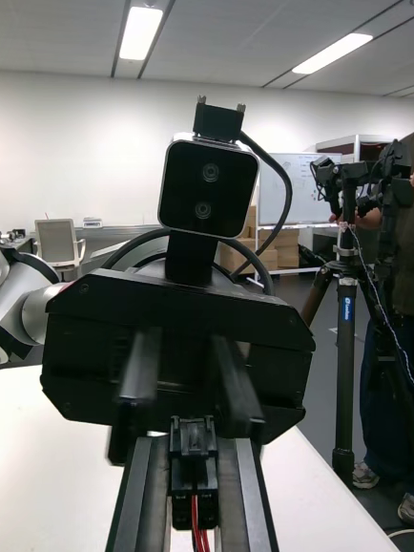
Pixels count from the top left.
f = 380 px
Operator: what depth is the spot at (86,483) at
Robot: 0.64 metres
Operator: How far is the spot at (168,16) from where the picture was taken?
Robot: 3.26 metres
Operator: Which has more distance from the camera: the spot at (408,97) or the spot at (235,80)?
Robot: the spot at (408,97)
Operator: what is distance between the spot at (86,483) and the spot at (408,97)
Robot: 7.07 metres
Operator: Find the depth of the spot at (159,98).
Robot: 4.73 metres
Operator: How far is it from the spot at (356,280) over to the spot at (159,98)?
Robot: 4.51 metres
Operator: How far is the spot at (356,280) from where the picture was taken?
Robot: 0.98 metres
